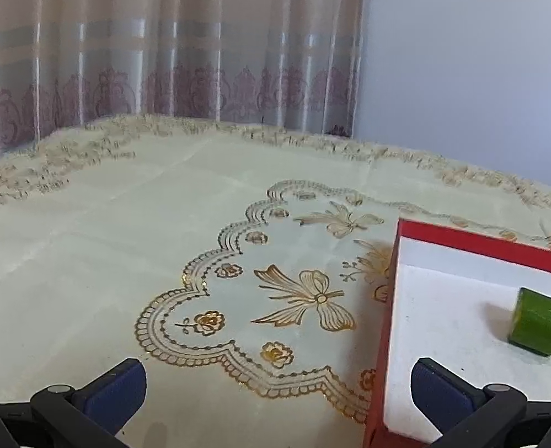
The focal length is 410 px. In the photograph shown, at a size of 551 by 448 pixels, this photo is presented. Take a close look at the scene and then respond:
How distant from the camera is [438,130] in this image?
116.8 cm

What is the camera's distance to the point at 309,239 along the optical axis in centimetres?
32.0

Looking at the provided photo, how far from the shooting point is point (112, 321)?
0.707 feet

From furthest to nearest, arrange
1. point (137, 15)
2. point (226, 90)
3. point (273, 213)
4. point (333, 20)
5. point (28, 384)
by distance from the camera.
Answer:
1. point (333, 20)
2. point (226, 90)
3. point (137, 15)
4. point (273, 213)
5. point (28, 384)

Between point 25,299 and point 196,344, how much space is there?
0.388 feet

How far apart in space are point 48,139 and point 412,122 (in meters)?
1.027

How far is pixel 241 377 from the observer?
0.187 m

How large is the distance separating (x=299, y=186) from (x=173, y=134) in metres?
0.243

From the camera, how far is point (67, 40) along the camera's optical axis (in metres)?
0.707

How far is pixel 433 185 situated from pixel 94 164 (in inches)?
15.70

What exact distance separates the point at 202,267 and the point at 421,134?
1102 millimetres

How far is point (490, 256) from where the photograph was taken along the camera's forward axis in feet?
0.887

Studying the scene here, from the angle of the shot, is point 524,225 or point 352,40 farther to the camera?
point 352,40

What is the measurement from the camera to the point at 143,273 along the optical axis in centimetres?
26.1

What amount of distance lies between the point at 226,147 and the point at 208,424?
40.8cm

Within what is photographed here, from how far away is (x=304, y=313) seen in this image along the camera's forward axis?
23.6 cm

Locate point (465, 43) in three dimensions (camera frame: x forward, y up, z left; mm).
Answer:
(1026, 535, -543)

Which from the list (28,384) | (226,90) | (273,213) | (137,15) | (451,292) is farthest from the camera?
(226,90)

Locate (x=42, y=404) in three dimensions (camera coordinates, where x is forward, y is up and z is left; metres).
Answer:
(0.079, -0.041, 0.055)

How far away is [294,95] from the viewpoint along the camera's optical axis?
1.200 metres

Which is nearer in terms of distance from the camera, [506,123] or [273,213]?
[273,213]

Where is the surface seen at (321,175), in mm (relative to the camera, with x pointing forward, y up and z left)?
(456, 54, -51)

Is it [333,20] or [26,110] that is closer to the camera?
[26,110]
